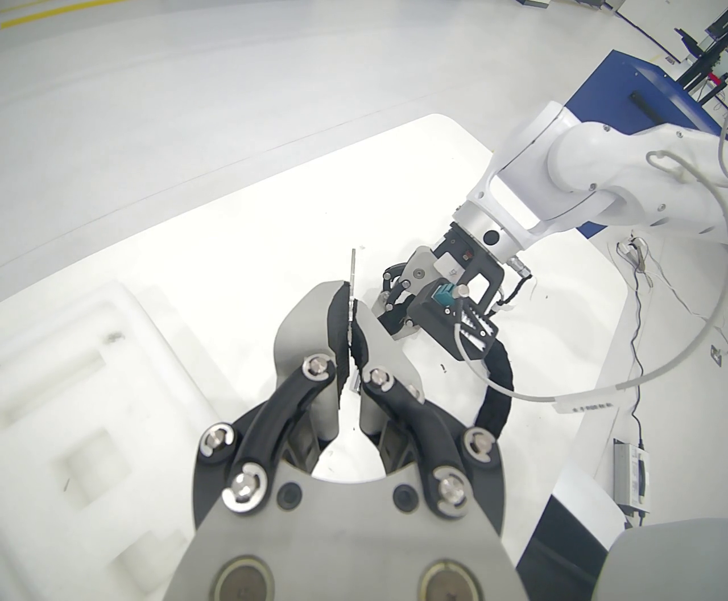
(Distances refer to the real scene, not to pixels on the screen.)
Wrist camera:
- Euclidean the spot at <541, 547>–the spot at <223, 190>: 60.7 inches
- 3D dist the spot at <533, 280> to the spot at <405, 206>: 10.5 inches
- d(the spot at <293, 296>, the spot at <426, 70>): 101.4 inches
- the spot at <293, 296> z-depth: 13.9 inches
